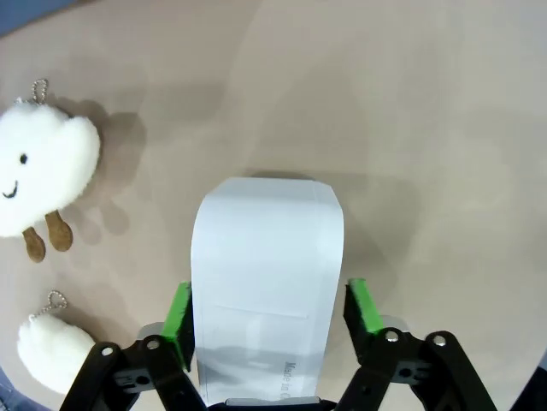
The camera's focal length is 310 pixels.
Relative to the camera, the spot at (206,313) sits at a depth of 100 mm.
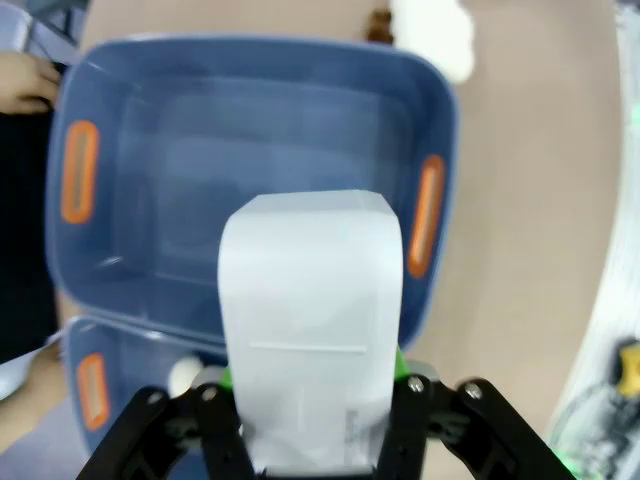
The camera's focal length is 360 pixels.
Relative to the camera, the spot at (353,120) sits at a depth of 288 mm.
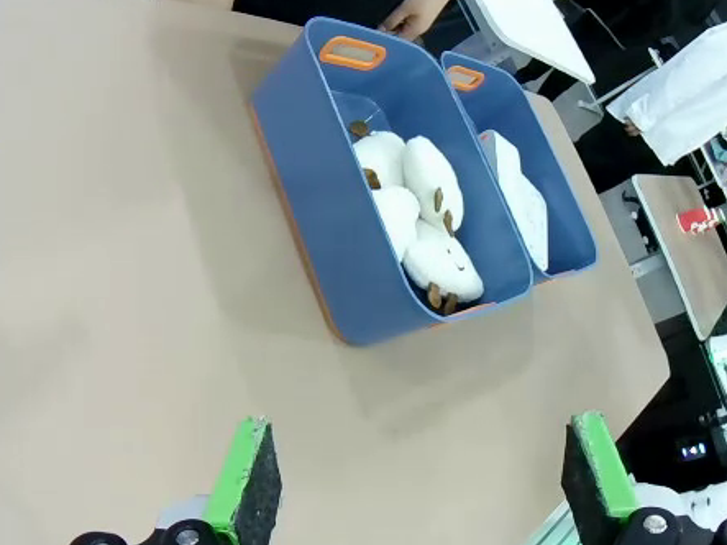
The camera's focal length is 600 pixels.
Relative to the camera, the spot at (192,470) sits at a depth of 352 mm.
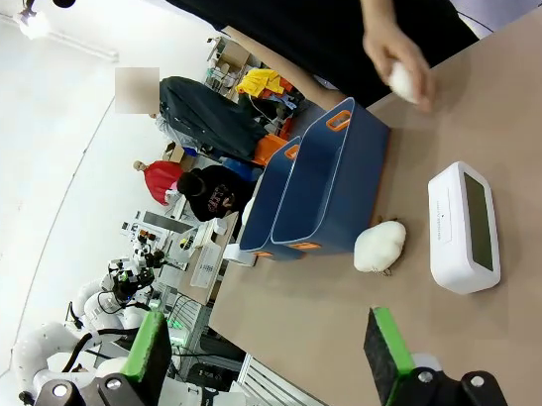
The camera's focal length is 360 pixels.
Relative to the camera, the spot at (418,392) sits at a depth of 86 mm.
